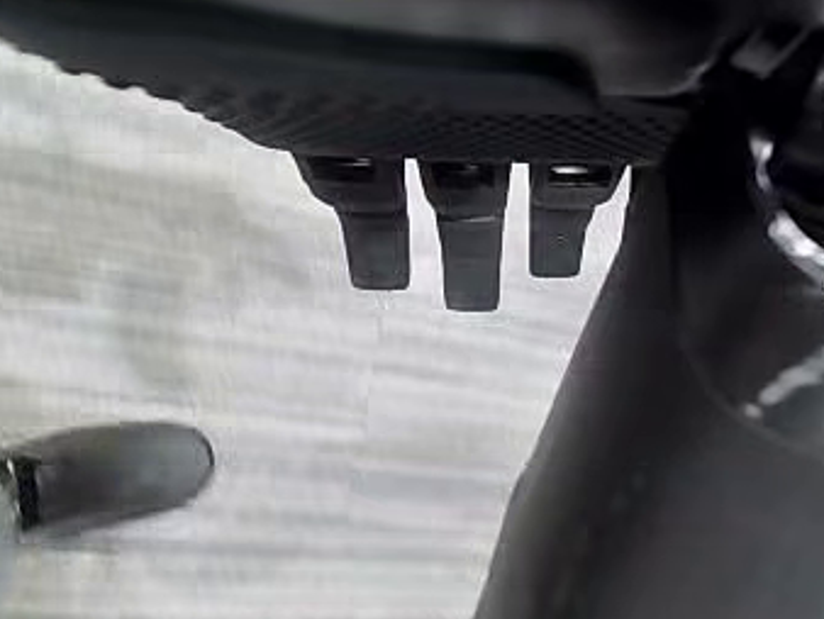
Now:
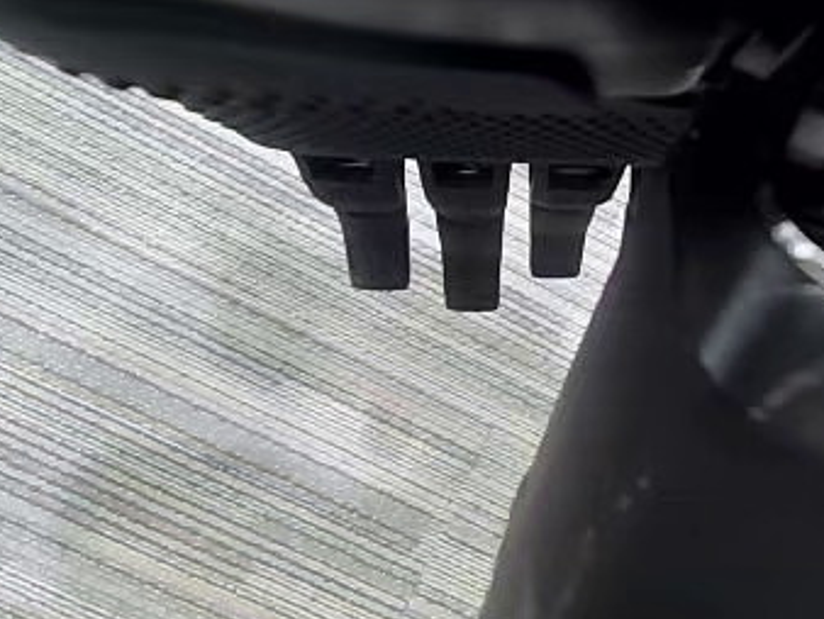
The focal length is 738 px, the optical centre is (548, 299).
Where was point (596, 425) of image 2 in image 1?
on the gripper
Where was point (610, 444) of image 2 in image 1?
on the gripper
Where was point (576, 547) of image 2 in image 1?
on the gripper
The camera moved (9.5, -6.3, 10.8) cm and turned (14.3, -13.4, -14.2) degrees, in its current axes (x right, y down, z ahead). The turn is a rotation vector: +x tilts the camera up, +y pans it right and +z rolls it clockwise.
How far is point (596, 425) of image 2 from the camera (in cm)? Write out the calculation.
In image 1: it moves with the camera, so can't triangulate
Depth ≈ 9.7 cm
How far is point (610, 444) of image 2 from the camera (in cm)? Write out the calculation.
In image 1: it moves with the camera, so can't triangulate
Depth ≈ 9.4 cm
